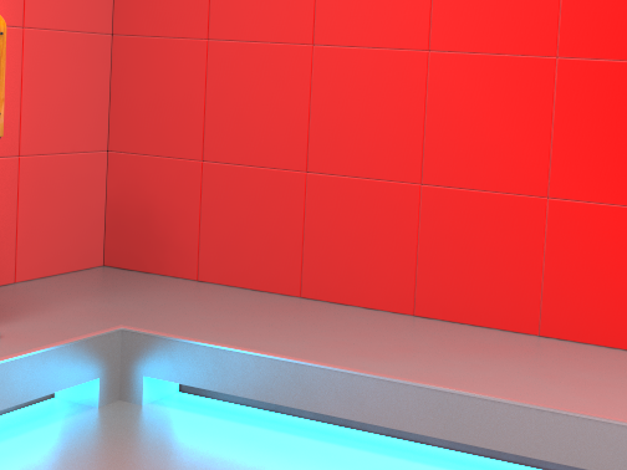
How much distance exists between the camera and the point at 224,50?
14.8ft

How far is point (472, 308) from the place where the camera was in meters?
4.06

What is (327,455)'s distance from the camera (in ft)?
11.2

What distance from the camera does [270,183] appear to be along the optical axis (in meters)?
4.46

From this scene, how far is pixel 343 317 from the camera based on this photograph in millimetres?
4128

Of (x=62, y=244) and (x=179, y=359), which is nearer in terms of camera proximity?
(x=179, y=359)

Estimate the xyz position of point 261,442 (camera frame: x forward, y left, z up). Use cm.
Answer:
(353, 15, -64)

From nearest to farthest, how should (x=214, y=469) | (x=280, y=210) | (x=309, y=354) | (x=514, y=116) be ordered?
(x=214, y=469) < (x=309, y=354) < (x=514, y=116) < (x=280, y=210)

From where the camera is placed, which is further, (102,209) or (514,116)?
(102,209)

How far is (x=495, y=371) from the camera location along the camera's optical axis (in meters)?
3.47

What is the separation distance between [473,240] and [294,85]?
3.14 ft

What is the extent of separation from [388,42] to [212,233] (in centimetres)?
112

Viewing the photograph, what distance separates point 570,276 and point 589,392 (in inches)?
26.3

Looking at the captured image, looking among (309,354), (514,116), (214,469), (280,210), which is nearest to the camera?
(214,469)

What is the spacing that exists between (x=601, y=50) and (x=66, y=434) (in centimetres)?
214

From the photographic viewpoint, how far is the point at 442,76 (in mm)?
4017

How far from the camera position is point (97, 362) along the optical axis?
149 inches

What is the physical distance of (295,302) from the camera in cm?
435

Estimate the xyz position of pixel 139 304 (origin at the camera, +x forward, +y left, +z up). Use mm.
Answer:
(4238, 637, -252)

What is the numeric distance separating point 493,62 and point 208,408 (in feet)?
5.11

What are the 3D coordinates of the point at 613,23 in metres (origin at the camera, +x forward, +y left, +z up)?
(3.66, -1.03, 0.72)

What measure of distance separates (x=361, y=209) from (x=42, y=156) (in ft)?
4.30

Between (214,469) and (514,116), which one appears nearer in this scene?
(214,469)
